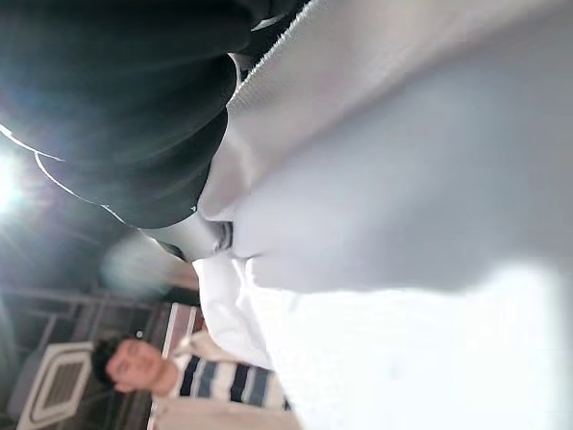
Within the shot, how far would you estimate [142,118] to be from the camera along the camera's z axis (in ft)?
0.210

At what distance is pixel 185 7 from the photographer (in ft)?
0.178

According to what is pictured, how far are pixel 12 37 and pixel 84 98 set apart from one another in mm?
16

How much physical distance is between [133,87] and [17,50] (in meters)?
0.028

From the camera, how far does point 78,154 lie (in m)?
0.081

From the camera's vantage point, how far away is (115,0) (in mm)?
61

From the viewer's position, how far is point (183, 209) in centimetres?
10.2

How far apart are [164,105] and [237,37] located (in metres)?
0.021

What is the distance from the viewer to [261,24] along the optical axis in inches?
3.04

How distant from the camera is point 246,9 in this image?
0.204 feet

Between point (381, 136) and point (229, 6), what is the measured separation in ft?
0.164

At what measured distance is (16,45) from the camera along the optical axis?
0.201ft

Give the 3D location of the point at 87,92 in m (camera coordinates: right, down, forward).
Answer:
(-0.047, -0.029, 0.071)

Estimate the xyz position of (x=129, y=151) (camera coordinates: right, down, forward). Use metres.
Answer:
(-0.036, -0.015, 0.069)

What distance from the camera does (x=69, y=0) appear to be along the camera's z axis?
0.192 ft

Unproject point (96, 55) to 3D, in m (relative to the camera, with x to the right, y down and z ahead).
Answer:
(-0.041, -0.035, 0.065)

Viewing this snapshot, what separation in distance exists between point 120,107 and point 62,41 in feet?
0.061

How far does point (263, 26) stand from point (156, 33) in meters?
0.032
